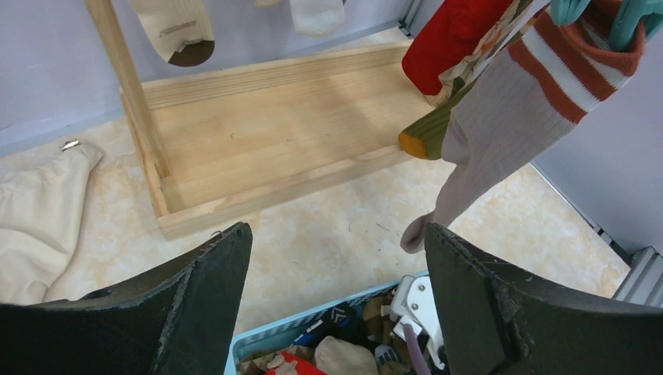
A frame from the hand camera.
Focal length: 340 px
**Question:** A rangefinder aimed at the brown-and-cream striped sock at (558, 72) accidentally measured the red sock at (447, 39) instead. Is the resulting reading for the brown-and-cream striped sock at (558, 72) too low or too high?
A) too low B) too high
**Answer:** B) too high

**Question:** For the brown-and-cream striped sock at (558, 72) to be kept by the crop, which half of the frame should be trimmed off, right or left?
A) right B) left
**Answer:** B) left

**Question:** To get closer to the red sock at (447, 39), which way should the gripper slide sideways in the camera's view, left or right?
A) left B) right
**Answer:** B) right

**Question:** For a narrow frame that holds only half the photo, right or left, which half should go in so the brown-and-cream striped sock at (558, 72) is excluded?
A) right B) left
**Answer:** B) left

